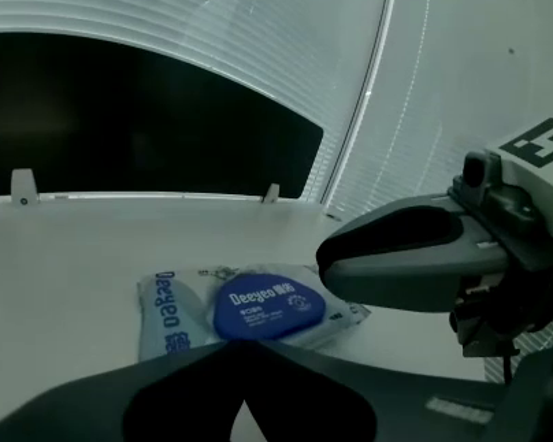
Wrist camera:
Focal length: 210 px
Query: Could you check if point x=244, y=123 is closer to the camera than 0.3 meters? True or false?
Result: false
Query: Say the depth of the round blue lid at x=268, y=307.
Result: Depth: 0.164 meters.
Query: Is point x=297, y=240 or the long black panel at x=134, y=121 the nearer one?
Result: Should be the long black panel at x=134, y=121.
Query: Estimate how far from the lens the wet wipes pack at x=184, y=319 is.
Result: Roughly 0.124 meters from the viewpoint.
Query: Work out how far point x=107, y=277 is from the camera's viewpoint.
Result: It's about 0.147 meters away.
Query: Estimate depth: point x=58, y=164.
Result: Around 0.198 meters.
Query: depth check: point x=207, y=99 vs point x=346, y=197, which is farther
Result: Point x=346, y=197, by depth.
